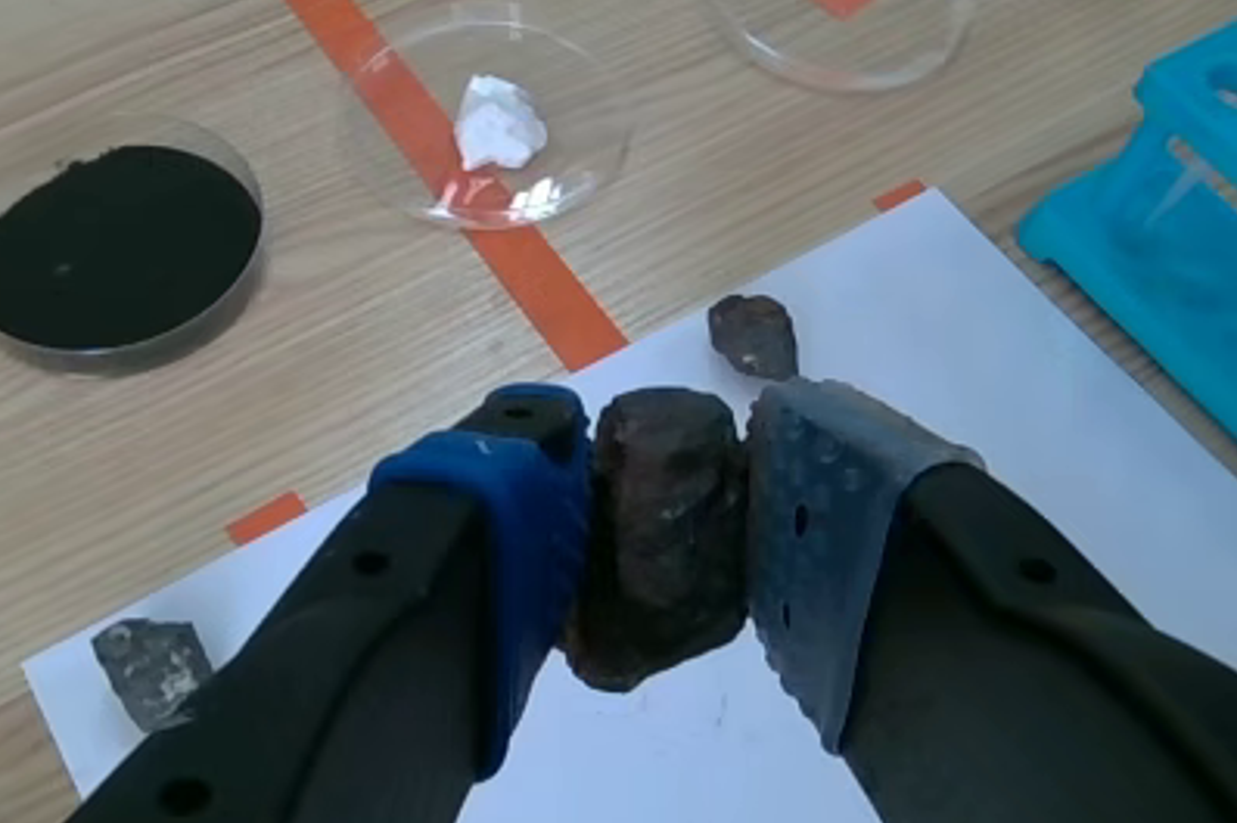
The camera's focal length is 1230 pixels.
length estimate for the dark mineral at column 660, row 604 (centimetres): 3.3
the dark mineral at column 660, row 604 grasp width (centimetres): 1.7
